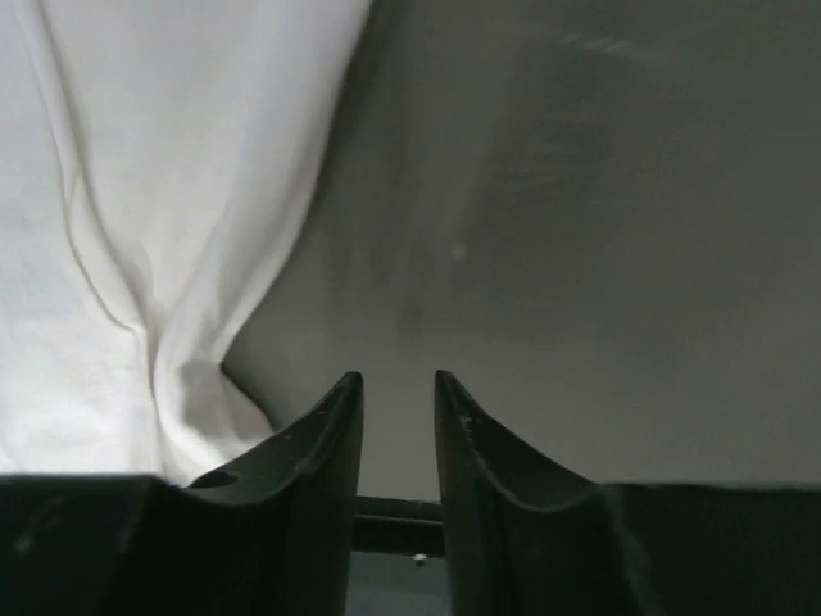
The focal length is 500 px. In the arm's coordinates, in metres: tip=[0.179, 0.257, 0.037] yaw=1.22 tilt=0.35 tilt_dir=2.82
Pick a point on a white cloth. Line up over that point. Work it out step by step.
White cloth: at (163, 125)
Going straight down, the gripper lands at: (399, 335)
Gap right in the picture: about -0.061 m
Gap up in the picture: about 0.069 m
Picture right, in the arm's axes = (cos(yaw), sin(yaw)) = (cos(1.22), sin(1.22)) = (0.344, 0.939)
Picture up, in the arm's axes = (-sin(yaw), cos(yaw)) = (-0.939, 0.344)
Move = gap right * picture right + gap up * picture up = -0.061 * (0.344, 0.939) + 0.069 * (-0.939, 0.344) = (-0.086, -0.034) m
Target = tip + move = (0.179, 0.257) + (-0.086, -0.034) = (0.093, 0.223) m
Distance to move = sqrt((-0.086)^2 + (-0.034)^2) = 0.092 m
Lined up before the move (within 0.02 m)? 0.092 >= 0.02, so no
